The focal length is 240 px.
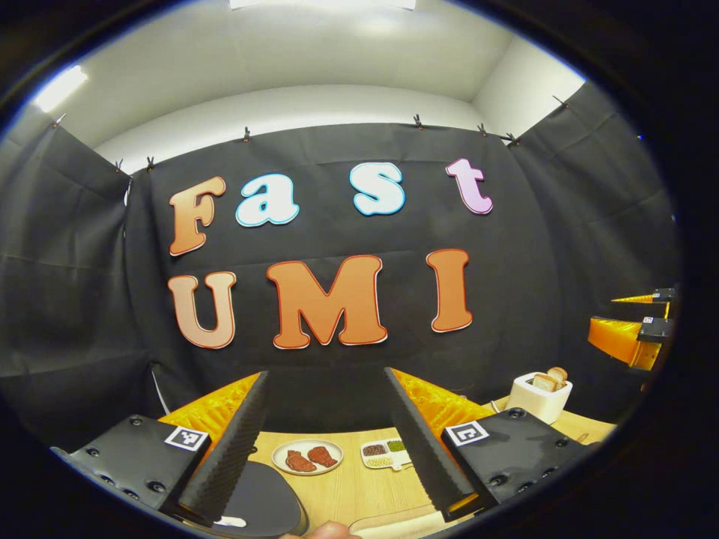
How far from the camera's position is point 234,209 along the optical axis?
0.755 meters

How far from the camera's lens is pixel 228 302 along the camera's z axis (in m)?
0.701

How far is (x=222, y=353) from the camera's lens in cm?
68.4

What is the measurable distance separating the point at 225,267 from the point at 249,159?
513 mm

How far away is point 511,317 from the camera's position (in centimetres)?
85.7

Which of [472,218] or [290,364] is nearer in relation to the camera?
[290,364]

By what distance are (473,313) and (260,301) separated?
29.72 inches

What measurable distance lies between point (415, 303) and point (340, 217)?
405mm

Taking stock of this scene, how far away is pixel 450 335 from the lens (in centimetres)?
77.8

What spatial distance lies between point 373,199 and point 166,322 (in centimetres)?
99.0

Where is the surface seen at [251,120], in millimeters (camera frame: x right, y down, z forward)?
(-573, -989, 1017)

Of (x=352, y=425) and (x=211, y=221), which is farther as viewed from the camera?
(x=211, y=221)

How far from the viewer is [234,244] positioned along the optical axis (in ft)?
2.402

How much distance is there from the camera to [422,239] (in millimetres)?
812

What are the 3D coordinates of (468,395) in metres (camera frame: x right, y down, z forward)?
(0.459, 0.555, 0.759)

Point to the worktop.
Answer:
[356, 486]

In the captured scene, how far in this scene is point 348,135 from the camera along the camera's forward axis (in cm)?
86.3

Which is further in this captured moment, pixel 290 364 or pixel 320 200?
pixel 320 200
